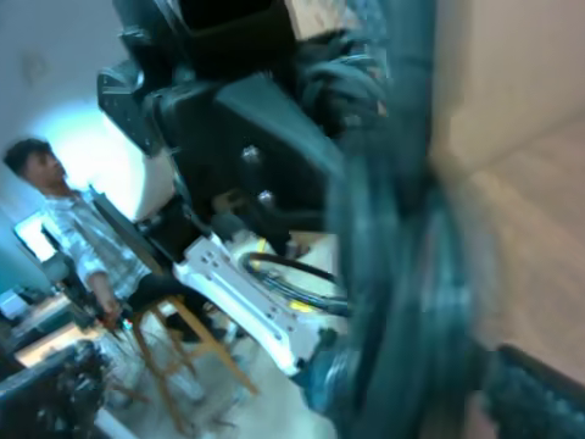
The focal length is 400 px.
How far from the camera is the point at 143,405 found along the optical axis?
247.6cm

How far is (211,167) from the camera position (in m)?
0.17

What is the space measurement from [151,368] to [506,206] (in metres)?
1.94

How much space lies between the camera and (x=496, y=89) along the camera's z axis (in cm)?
88.3

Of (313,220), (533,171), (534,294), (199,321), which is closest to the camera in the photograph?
(313,220)

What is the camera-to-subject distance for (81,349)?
8.3cm

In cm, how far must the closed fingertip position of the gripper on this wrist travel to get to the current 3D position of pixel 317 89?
9.5

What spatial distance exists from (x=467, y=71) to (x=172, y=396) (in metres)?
2.17

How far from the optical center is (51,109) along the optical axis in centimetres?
336.4

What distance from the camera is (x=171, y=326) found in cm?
233.0

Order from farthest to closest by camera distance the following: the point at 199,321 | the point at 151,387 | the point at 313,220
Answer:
the point at 151,387
the point at 199,321
the point at 313,220

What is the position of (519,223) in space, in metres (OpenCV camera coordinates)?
(0.417, 0.008, 0.708)

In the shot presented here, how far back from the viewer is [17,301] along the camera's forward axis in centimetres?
253.9

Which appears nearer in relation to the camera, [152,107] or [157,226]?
[152,107]

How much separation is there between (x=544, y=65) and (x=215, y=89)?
96.6cm

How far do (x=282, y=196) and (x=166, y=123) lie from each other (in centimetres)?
5.3

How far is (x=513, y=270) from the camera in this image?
0.63m

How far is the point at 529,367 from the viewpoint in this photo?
0.252 ft

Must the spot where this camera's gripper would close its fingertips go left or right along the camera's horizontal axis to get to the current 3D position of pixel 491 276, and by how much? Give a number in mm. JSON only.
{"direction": "right", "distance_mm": 328}

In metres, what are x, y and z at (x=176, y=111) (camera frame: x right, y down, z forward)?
(-0.043, -0.040, 0.147)

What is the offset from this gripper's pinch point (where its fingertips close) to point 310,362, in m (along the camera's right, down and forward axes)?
(0.018, 0.133, 0.368)

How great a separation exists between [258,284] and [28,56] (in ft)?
12.09

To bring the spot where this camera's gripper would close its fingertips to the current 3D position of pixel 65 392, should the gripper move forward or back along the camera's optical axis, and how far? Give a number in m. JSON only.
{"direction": "back", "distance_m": 0.021}

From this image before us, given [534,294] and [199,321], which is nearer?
[534,294]

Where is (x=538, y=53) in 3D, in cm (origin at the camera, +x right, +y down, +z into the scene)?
(54.0, -36.6, 84.4)

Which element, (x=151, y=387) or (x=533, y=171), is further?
(x=151, y=387)

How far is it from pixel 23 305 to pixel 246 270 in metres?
2.66
